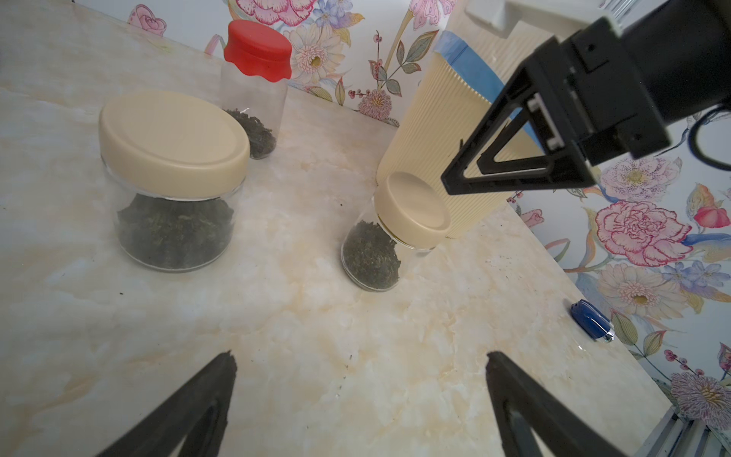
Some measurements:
Q: Relative to the red-capped jar, does the beige lid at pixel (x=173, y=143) belong to the background or the foreground of the shot?
A: the foreground
Q: With a depth crop keeping only points closer than some threshold, which of the red-capped jar or the beige lid could be kept while the other is removed?
A: the beige lid
Q: Swiping the beige lid away from the gripper: left or right, from the camera's view?
A: left
Q: Taking the top-left corner as the origin, which would have the minimum y pixel coordinate, the red-capped jar or the beige lid?
A: the red-capped jar
Q: Sliding the camera sideways to centre the beige lid, which way should it move, left or right?
A: left
